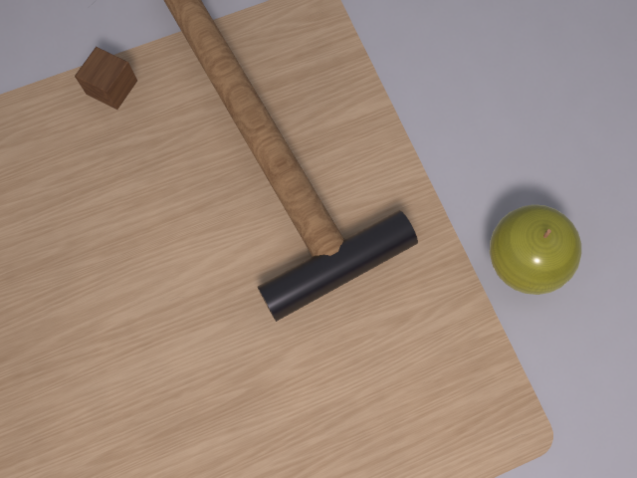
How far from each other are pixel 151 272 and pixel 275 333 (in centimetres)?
9.6

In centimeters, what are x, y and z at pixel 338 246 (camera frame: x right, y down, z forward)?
(1.4, 0.5, 51.5)

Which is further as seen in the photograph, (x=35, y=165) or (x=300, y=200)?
(x=35, y=165)

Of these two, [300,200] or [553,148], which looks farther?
[553,148]

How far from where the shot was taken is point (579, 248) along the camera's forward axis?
0.491 m

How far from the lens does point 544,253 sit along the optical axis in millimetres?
479

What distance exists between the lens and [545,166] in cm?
55.6

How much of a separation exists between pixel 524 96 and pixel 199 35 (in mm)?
246

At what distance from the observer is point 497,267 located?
50.2cm

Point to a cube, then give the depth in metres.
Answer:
(106, 78), 0.557 metres

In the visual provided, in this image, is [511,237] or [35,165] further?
[35,165]

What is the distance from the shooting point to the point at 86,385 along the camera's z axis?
1.692 ft

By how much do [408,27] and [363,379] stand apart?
0.904 ft

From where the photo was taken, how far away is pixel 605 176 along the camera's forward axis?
552 millimetres

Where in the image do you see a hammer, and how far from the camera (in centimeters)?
(289, 180), 53.0 centimeters

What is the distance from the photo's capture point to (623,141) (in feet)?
1.839

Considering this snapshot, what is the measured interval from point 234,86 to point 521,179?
0.714ft

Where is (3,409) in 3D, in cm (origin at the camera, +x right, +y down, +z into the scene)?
(-20.5, 11.1, 51.3)

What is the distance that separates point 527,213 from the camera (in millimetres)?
493
